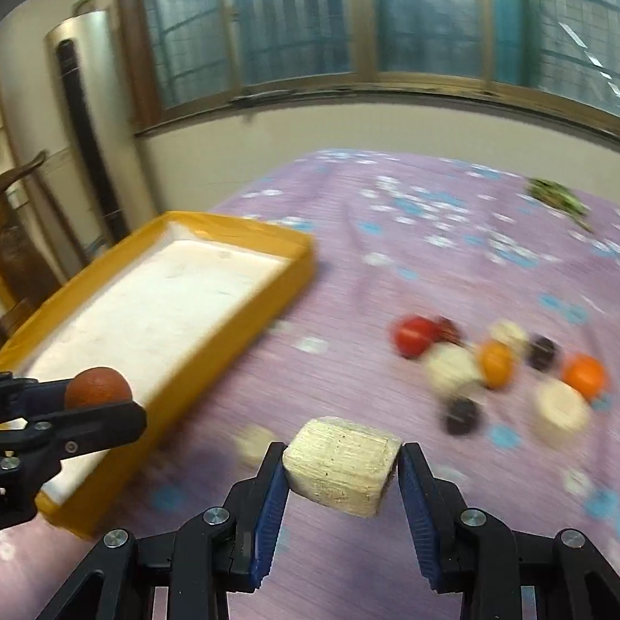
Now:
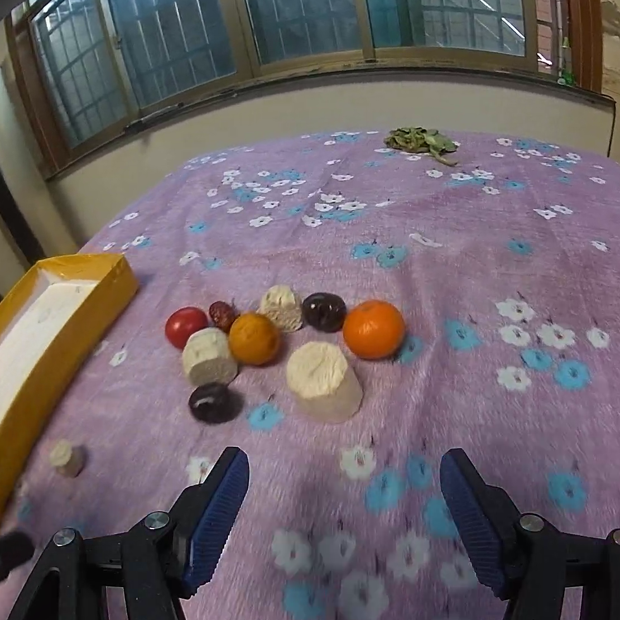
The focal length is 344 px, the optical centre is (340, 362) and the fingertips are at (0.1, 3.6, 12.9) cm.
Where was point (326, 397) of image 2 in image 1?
[569, 429]
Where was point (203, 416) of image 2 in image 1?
[450, 428]
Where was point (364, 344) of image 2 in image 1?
[584, 389]
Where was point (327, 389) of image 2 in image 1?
[571, 423]
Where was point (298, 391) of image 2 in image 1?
[552, 421]
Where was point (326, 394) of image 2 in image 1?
[570, 427]
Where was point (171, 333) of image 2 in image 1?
[404, 339]
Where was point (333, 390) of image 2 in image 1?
[574, 424]
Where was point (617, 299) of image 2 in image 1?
out of view
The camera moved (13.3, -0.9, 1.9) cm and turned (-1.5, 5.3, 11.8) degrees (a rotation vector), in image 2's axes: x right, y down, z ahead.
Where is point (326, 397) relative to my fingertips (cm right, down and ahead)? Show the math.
Same point in image 1: (569, 429)
Lens distortion: too large to triangulate
Depth by eye ≈ 16.2 cm
Right of the camera = (x - centre x) · depth / focal length = (326 - 340) · 16.2 / 344 = -0.7 cm
Down from the camera = (y - centre y) · depth / focal length = (397 - 362) · 16.2 / 344 = 1.6 cm
Offset = (right, down, depth) - fingertips = (-0.7, 1.6, 16.2) - (0.1, 3.6, 12.9) = (-0.8, -2.0, 3.3) cm
If I closed now, would that point be between the fingertips? no
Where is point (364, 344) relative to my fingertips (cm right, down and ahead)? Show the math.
Same point in image 1: (584, 389)
Lens distortion: too large to triangulate
Depth by eye ≈ 18.7 cm
Right of the camera = (x - centre x) · depth / focal length = (364 - 340) · 18.7 / 344 = 1.3 cm
Down from the camera = (y - centre y) · depth / focal length = (344 - 362) · 18.7 / 344 = -1.0 cm
Offset = (right, down, depth) - fingertips = (1.3, -1.0, 18.7) - (0.1, 3.6, 12.9) = (1.2, -4.6, 5.8) cm
If I closed now, would that point be between the fingertips? no
